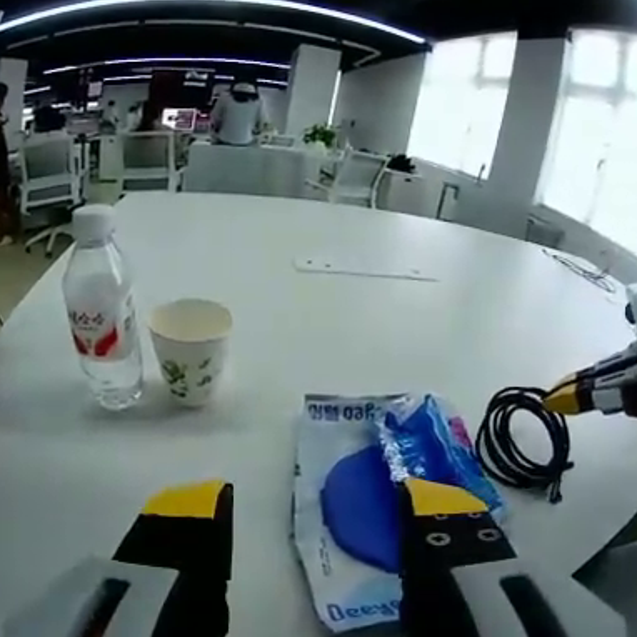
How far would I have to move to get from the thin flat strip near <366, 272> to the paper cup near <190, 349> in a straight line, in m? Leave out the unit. 0.455
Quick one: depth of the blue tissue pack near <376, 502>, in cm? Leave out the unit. 24.0
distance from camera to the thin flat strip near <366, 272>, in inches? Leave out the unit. 25.8
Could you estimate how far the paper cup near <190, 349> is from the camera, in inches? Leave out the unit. 10.3
